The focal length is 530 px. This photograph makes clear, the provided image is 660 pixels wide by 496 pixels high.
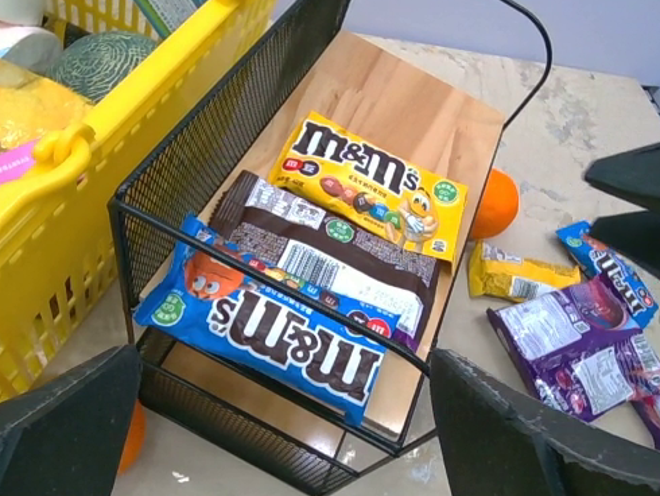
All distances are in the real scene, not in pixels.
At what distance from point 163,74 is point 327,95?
154mm

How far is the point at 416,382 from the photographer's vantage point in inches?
11.00

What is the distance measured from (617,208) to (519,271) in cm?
24.5

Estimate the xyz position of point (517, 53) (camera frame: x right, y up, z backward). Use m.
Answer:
(0.282, 0.292, -0.811)

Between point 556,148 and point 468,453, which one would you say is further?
point 556,148

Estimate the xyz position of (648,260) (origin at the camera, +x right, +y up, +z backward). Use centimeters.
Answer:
(18.8, -0.8, -31.4)

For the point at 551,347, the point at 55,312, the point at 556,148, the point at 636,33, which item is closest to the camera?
the point at 55,312

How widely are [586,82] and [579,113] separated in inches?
3.45

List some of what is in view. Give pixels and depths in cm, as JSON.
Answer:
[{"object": "small blue bag", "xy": [606, 264], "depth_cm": 59.1}, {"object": "small yellow bag", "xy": [519, 271], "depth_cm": 54.3}]

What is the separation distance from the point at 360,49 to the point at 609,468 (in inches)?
15.58

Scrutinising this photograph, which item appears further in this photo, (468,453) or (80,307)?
(80,307)

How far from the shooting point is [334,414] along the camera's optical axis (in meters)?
0.263

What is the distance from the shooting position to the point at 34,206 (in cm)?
19.4

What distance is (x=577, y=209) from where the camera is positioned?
66.5cm

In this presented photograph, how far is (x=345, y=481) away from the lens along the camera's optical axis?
0.330m

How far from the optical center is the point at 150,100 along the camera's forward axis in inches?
9.72

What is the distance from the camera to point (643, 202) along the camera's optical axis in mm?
259

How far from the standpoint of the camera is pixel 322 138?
0.329 metres
